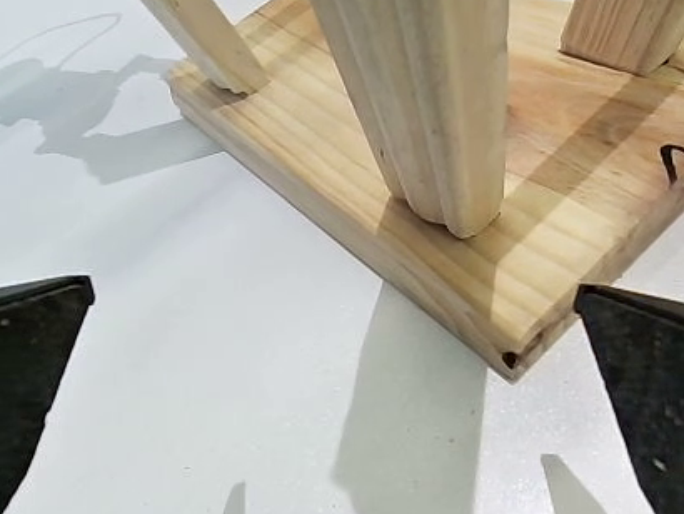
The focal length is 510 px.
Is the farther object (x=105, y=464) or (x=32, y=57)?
(x=32, y=57)

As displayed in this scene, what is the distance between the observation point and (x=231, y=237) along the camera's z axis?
21.2 centimetres

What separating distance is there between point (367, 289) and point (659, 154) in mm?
101

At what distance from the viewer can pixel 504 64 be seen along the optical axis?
0.349ft

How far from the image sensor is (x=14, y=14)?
1.523 feet

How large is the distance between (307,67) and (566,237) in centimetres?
12.7

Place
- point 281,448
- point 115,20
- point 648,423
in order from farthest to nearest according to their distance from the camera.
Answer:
point 115,20
point 281,448
point 648,423

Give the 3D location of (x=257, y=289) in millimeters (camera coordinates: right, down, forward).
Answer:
(-32, 12, 190)

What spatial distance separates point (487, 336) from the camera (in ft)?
0.467

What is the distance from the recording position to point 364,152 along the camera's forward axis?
0.191 metres

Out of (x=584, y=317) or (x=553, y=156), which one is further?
(x=553, y=156)

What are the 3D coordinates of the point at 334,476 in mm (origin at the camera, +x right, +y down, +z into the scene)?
(-2, 61, 142)

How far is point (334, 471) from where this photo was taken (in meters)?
0.143

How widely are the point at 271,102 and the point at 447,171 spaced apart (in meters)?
0.117

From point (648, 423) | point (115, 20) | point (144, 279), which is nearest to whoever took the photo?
point (648, 423)

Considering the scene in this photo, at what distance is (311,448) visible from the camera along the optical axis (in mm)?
149

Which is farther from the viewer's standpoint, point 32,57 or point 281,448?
point 32,57

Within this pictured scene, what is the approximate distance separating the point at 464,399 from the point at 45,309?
109mm

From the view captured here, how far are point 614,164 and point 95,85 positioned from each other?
0.316 meters

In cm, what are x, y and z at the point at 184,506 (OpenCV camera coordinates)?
(-4.6, 7.3, 14.8)

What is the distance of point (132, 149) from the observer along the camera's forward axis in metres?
0.276

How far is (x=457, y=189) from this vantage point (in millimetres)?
127

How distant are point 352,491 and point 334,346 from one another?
0.045m
